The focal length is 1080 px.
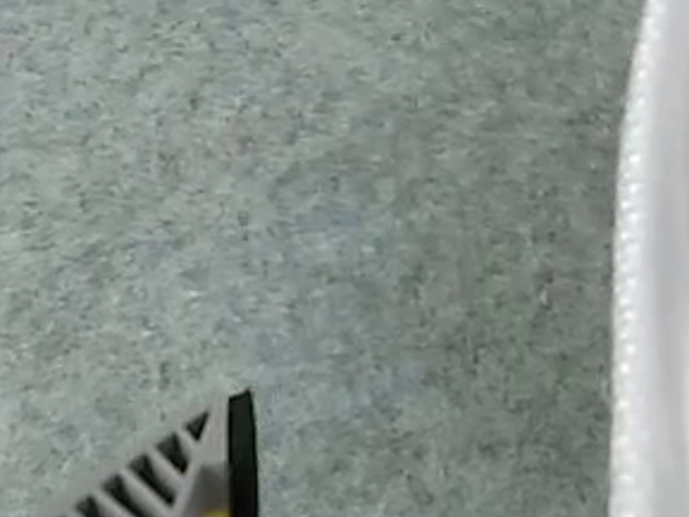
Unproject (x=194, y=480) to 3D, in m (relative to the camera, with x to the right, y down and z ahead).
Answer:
(-0.015, 0.022, 0.108)

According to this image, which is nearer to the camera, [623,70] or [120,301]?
[120,301]

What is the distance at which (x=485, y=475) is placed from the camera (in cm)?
29.5

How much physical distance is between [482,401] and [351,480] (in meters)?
0.043

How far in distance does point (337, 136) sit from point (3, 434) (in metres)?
0.133

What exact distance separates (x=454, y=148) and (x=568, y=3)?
0.215ft

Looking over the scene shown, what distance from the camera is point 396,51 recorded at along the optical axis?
348 mm

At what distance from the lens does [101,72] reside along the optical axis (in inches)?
13.60

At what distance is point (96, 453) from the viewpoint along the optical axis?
296 mm

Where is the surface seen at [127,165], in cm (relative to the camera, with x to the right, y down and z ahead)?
(-6.8, -2.9, 33.2)

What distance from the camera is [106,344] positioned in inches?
12.18

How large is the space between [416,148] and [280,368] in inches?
3.21

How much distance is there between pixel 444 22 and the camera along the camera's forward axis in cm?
35.2

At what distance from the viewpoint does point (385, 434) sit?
0.299 meters

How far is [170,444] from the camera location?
11.5 cm

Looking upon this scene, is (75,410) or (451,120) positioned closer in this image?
(75,410)
